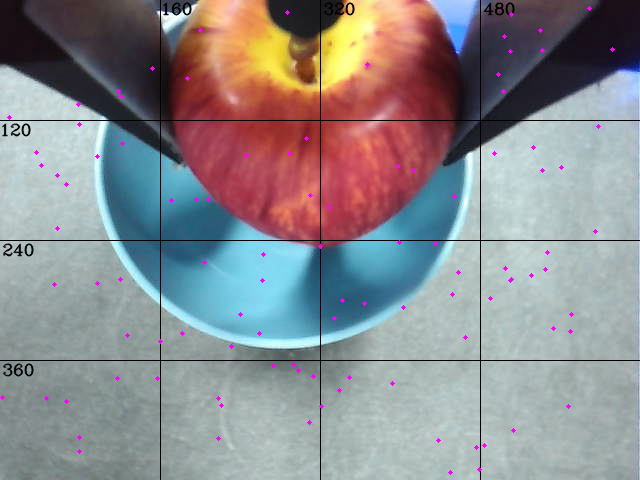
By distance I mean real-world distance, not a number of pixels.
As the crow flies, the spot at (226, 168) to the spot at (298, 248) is 0.11 meters.
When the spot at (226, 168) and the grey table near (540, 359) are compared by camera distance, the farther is the grey table near (540, 359).
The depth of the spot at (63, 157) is 0.21 meters.
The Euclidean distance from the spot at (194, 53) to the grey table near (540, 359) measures 0.19 meters.
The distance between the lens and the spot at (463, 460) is 0.19 meters.
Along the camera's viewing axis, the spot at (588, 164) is 0.21 meters out.
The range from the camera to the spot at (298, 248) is 0.20 meters.
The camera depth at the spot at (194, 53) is 0.09 meters.
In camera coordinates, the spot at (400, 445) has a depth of 0.19 meters.
